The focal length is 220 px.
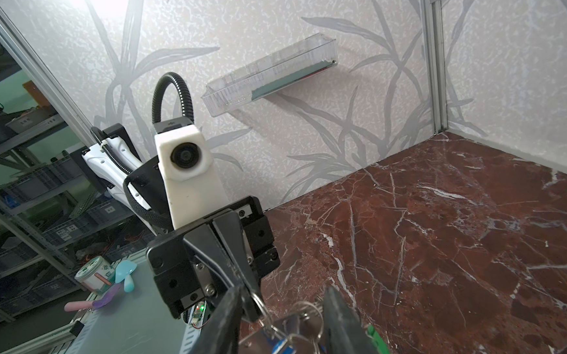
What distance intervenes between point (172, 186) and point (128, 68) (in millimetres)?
623

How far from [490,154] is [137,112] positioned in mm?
965

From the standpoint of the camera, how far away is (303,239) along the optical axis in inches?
22.71

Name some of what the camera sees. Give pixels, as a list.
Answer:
- blue tag (281, 346)

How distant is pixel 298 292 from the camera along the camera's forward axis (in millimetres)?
461

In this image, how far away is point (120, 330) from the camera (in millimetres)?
567

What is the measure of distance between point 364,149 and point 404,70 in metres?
0.256

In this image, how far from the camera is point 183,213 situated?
0.187 metres

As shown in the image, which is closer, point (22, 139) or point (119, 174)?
point (119, 174)

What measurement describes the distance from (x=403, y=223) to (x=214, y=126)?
0.578m

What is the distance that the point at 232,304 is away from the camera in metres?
0.080

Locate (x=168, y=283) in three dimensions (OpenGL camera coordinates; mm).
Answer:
(-91, -79, -174)

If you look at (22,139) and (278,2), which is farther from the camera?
(22,139)

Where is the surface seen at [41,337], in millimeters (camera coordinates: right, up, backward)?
(-710, -442, -639)

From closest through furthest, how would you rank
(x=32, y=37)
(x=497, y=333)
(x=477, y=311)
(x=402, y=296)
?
(x=497, y=333) → (x=477, y=311) → (x=402, y=296) → (x=32, y=37)

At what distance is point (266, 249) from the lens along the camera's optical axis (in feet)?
0.688

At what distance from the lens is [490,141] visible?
0.614 m

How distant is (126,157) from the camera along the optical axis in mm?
379
